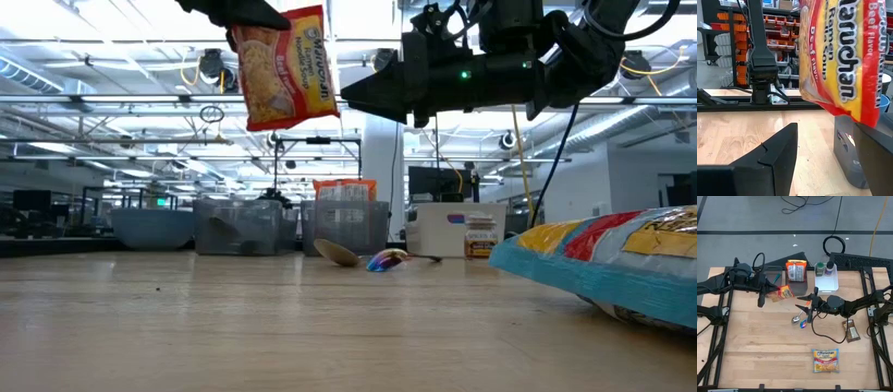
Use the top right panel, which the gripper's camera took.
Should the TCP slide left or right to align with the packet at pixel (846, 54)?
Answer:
right
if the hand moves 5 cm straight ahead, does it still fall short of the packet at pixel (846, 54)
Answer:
nope
